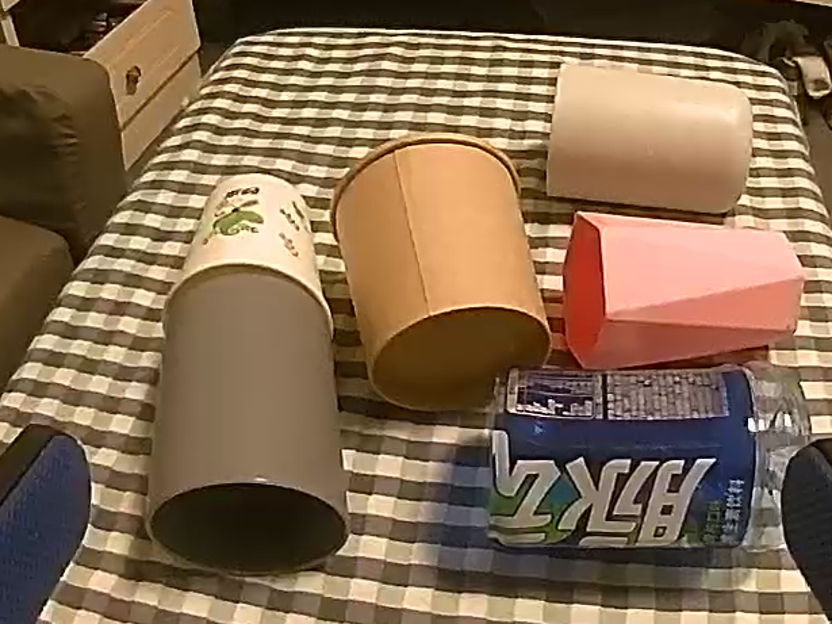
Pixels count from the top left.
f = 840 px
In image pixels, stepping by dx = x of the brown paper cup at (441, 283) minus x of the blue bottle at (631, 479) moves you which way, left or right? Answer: Left.
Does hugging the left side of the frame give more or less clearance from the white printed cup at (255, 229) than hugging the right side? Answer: Less.
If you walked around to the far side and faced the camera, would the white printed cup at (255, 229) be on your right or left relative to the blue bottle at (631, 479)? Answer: Right.
